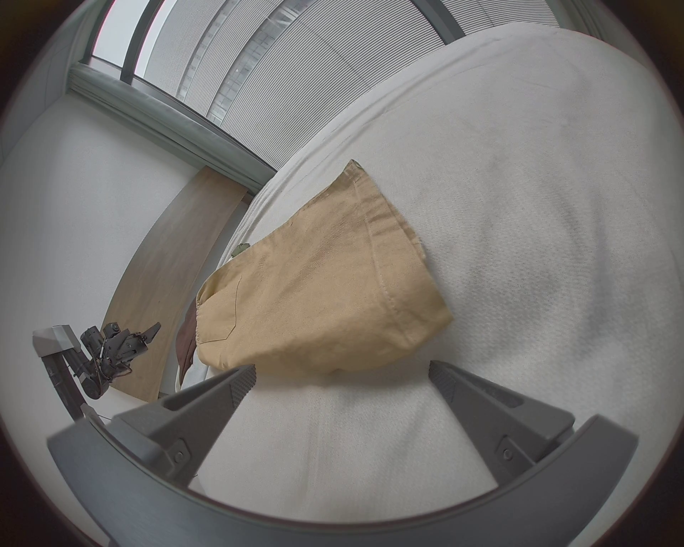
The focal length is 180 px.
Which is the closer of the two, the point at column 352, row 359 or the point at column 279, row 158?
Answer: The point at column 352, row 359
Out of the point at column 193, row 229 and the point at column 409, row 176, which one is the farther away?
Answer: The point at column 193, row 229
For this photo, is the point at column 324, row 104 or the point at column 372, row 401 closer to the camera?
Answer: The point at column 372, row 401
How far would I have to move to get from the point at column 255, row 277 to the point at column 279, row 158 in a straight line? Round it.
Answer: 47 inches
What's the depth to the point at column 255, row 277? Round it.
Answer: 11 inches
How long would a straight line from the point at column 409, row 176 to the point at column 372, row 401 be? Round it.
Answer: 7 inches
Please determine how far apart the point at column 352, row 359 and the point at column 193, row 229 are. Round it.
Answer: 50 inches
